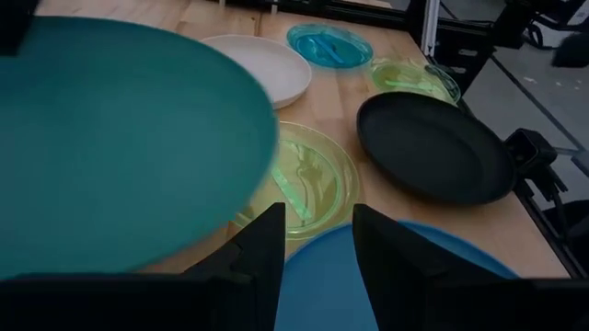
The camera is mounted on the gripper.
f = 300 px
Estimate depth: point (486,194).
Roughly 33.4 cm from the viewpoint.
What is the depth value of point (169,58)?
Roughly 25.6 cm from the viewpoint.
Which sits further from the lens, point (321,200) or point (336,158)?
I'd go with point (336,158).
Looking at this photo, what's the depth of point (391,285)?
Roughly 7.4 cm from the viewpoint.
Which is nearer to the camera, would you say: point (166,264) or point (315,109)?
That's point (166,264).
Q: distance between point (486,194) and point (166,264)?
My estimate is 33.6 cm.
